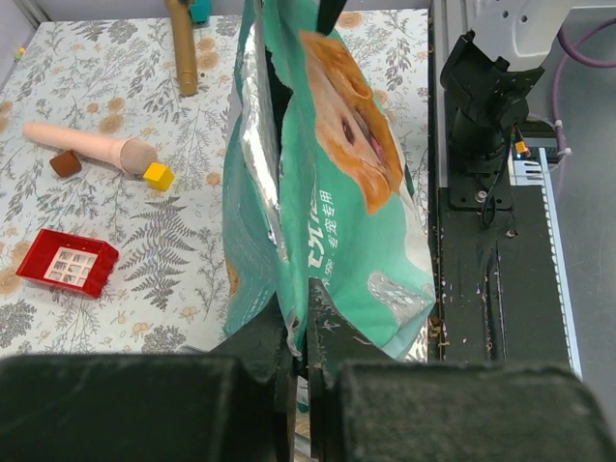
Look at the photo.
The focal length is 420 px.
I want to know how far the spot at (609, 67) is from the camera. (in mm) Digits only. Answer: 560
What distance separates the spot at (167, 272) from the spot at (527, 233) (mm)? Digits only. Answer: 423
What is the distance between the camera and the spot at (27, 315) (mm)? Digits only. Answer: 503
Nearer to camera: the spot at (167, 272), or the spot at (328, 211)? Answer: spot at (328, 211)
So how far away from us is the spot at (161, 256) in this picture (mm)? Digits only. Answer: 516
